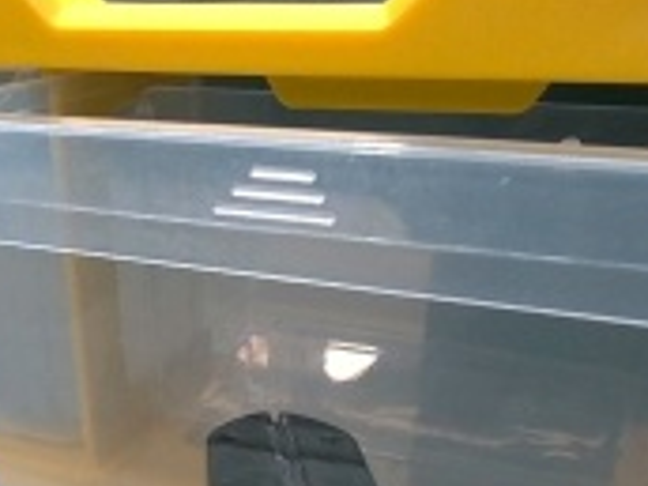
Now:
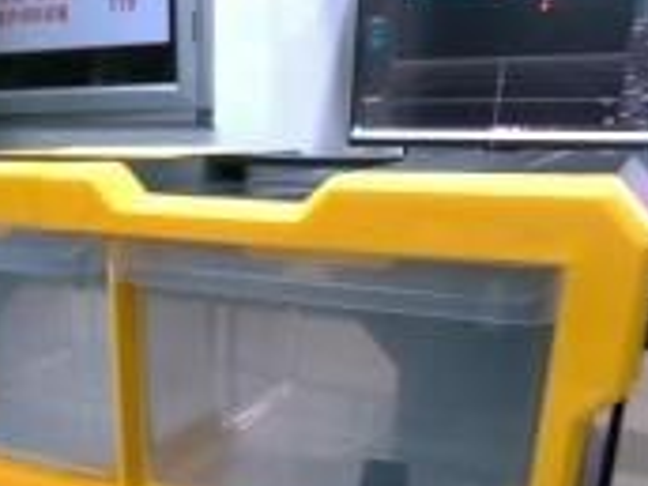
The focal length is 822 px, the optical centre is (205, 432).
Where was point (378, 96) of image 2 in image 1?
out of view
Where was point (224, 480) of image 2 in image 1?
hidden
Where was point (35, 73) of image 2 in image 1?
out of view
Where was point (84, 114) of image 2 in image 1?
out of view
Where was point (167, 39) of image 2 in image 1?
out of view
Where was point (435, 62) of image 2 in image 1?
out of view
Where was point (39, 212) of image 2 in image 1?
out of view
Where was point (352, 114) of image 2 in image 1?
out of view
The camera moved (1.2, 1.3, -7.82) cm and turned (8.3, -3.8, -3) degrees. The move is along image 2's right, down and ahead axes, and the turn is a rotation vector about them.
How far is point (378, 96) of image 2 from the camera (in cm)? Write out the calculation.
Same point in image 1: out of view, so can't triangulate
Depth ≈ 165.8 cm
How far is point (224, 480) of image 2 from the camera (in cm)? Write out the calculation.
Same point in image 1: hidden, so can't triangulate
Depth ≈ 24.7 cm
